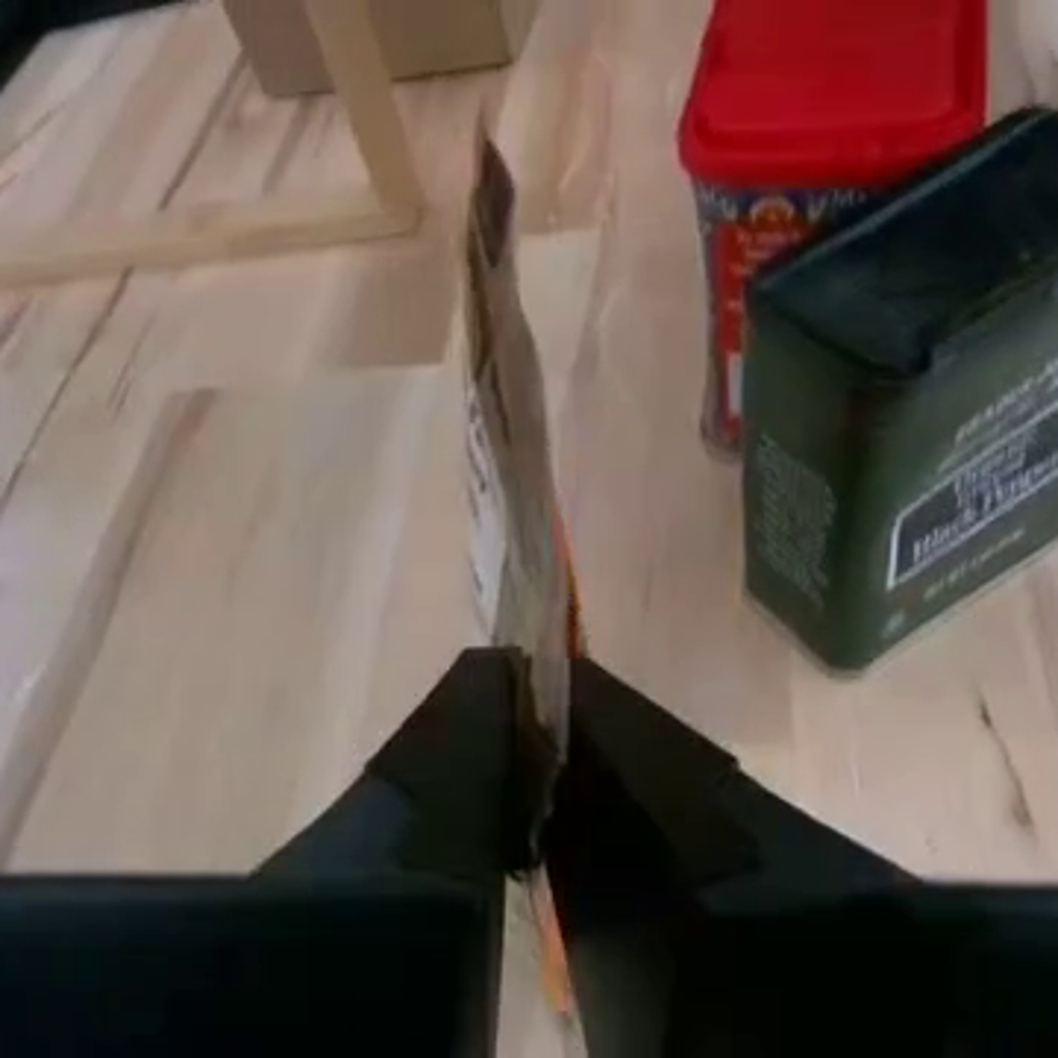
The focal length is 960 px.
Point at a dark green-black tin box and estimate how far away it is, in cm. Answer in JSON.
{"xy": [953, 312], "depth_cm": 12.8}
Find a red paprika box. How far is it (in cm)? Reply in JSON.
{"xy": [836, 92], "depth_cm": 16.1}
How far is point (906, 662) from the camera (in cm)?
18.7
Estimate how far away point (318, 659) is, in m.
0.227
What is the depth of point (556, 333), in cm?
27.0
